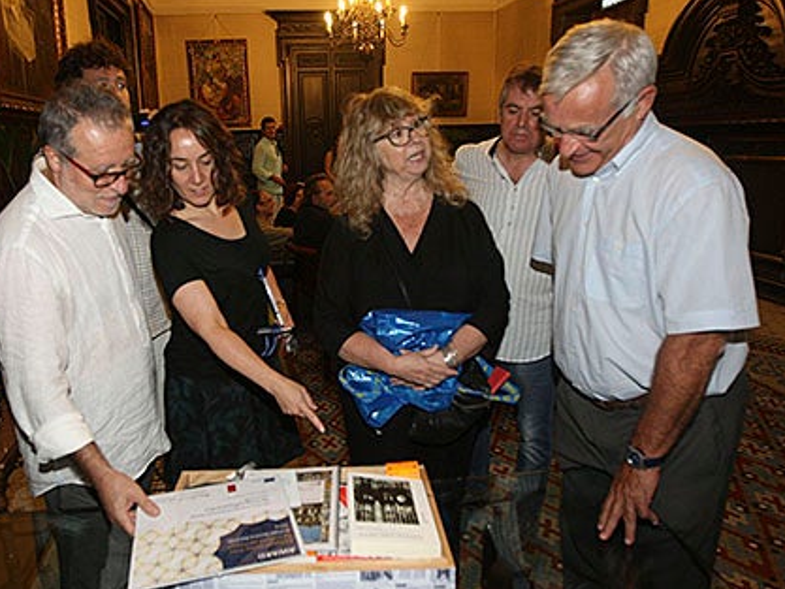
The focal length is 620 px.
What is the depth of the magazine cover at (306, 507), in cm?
111.2
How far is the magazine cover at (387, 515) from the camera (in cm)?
108.2
